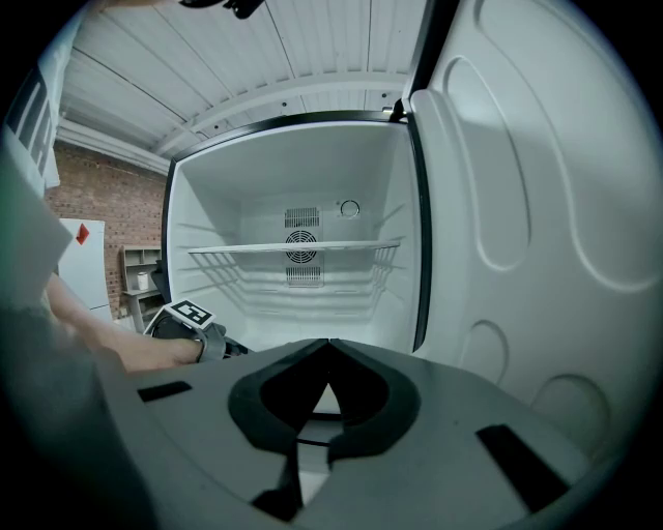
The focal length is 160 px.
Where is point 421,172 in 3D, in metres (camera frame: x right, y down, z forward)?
(0.090, -0.091, 0.128)

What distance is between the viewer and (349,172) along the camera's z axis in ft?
0.876

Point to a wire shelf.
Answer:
(295,248)

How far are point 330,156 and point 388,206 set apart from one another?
0.124 meters

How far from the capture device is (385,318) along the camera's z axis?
26.6cm

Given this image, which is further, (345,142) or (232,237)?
(232,237)

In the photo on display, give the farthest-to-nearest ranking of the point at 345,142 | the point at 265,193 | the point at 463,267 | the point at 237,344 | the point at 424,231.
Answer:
the point at 265,193 → the point at 237,344 → the point at 345,142 → the point at 424,231 → the point at 463,267

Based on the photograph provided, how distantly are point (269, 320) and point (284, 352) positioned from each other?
36.6 centimetres

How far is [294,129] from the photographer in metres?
0.167

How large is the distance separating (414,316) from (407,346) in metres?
0.045

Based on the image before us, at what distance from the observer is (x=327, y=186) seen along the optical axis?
1.087 ft

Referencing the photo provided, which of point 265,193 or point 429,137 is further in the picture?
point 265,193

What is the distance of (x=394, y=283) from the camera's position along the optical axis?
0.745ft

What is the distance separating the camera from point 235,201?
358mm

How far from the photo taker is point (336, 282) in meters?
0.391

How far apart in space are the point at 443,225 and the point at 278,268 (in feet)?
1.222

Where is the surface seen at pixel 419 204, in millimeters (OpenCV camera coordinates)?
(98, -66, 152)

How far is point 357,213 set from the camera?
373mm
